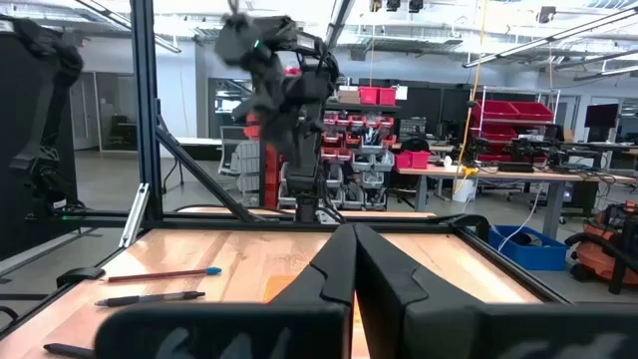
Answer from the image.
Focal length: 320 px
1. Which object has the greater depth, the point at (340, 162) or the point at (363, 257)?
the point at (340, 162)
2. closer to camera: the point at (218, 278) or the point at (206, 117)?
the point at (218, 278)
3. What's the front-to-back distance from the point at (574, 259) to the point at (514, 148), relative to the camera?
0.50m
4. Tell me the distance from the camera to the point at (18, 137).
2.20m
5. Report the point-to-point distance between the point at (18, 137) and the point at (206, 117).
2.63m
